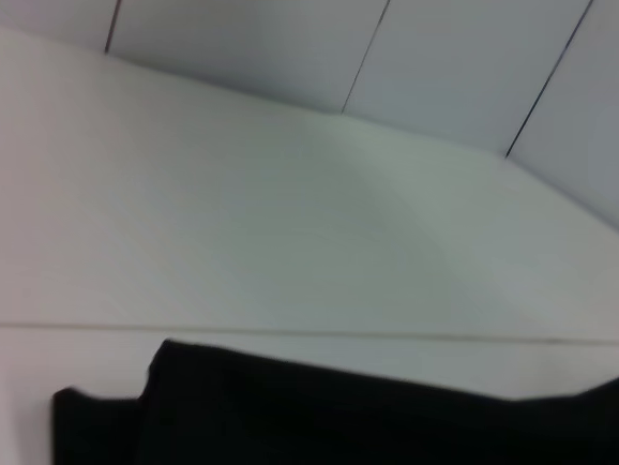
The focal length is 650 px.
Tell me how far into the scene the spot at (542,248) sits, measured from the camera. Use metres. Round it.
0.86 m or so.

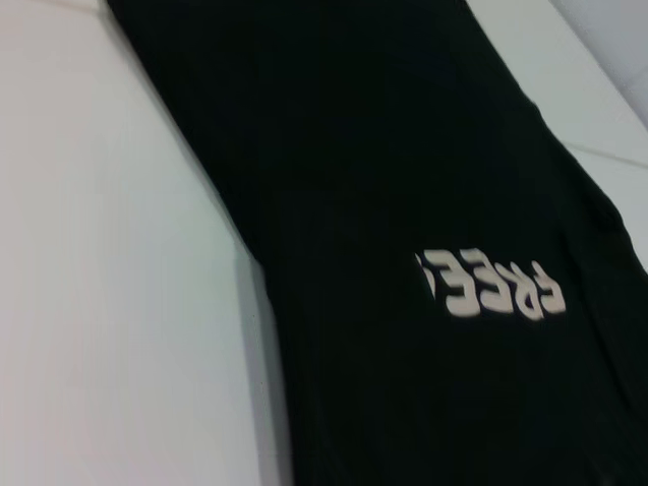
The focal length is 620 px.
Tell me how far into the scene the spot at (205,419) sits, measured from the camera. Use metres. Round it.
0.27 m or so.

